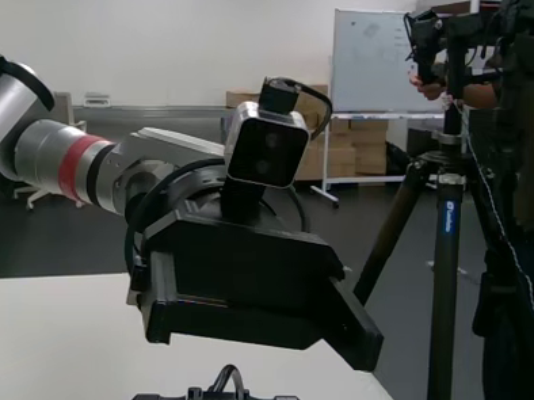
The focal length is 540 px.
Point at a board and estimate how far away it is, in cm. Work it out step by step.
Location: (369, 60)
Edges: (386, 111), (387, 10)
Size in pixels = sqrt((387 - 386)^2 + (111 - 10)^2) = 101 px
Actual size: about 86.6 cm
Distance = focal length * actual size / size in pixels = 540 * 86.6 / 101 = 463.0 cm
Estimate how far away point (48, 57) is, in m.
4.595
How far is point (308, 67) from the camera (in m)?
5.144
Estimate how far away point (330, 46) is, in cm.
516.9
